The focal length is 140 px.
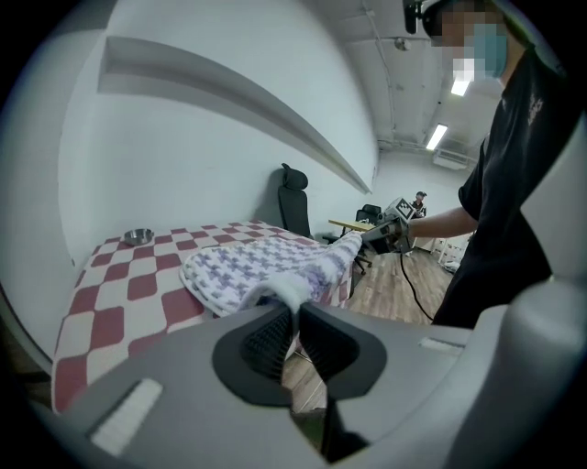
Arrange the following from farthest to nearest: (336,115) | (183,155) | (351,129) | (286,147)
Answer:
(351,129) > (336,115) > (286,147) > (183,155)

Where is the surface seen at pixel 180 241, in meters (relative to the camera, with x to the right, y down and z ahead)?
(-0.386, 0.023, 0.404)

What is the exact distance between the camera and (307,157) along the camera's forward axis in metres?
1.18

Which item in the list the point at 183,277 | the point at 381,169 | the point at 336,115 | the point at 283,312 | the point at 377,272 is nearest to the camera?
the point at 283,312

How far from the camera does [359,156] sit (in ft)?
6.63

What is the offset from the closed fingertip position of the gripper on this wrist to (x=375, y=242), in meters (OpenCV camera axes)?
(0.244, -0.031, 0.269)

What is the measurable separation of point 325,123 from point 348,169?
115.7 cm

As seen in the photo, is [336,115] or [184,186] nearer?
[184,186]

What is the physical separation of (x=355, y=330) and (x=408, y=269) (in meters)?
3.18

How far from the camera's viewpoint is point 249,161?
75.5 centimetres

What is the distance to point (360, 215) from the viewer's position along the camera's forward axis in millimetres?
2359

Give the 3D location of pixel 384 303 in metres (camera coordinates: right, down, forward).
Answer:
(1.056, 0.783, 1.303)

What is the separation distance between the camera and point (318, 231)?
71.48 inches

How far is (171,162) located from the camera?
1.442 ft

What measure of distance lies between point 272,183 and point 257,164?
189 millimetres

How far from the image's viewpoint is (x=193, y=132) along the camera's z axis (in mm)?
461

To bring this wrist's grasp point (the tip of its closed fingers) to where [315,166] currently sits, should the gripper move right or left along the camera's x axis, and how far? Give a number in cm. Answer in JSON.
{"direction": "right", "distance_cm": 24.3}

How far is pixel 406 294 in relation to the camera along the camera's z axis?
146.3 centimetres

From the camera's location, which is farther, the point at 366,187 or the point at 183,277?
the point at 366,187

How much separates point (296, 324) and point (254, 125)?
962 millimetres

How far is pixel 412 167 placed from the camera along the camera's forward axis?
329.4cm

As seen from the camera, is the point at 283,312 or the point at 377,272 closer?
the point at 283,312

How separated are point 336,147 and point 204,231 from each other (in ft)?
4.56

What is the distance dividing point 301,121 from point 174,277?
3.606 ft

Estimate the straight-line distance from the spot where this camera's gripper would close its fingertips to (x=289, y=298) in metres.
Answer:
0.02

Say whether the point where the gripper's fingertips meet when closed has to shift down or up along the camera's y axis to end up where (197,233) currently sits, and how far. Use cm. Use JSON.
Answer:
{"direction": "up", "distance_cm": 6.1}

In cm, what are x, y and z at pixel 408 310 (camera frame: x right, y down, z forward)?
(132.0, 86.3, 116.9)
